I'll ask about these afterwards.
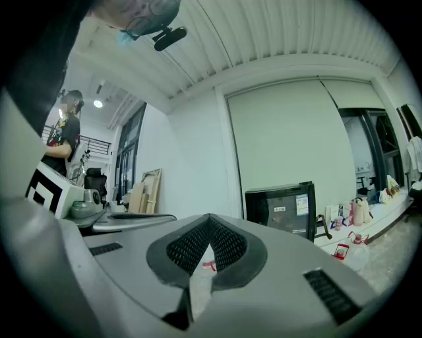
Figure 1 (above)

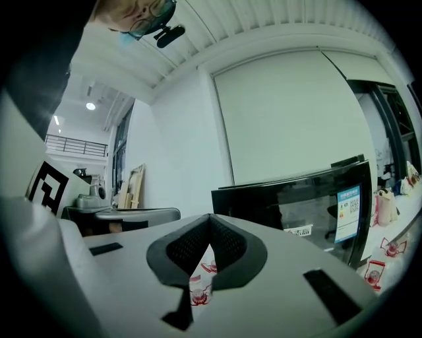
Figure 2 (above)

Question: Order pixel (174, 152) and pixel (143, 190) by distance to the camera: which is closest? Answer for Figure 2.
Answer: pixel (174, 152)

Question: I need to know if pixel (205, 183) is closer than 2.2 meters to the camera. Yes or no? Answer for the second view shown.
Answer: yes

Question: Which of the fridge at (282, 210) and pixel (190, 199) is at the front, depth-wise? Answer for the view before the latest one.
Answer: fridge at (282, 210)

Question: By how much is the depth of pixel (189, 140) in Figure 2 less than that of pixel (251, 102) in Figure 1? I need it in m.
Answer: 0.29

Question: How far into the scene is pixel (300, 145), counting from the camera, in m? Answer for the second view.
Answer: 0.68

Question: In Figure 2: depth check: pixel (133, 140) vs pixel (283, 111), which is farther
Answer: pixel (133, 140)

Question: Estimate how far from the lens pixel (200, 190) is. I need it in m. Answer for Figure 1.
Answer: 1.35

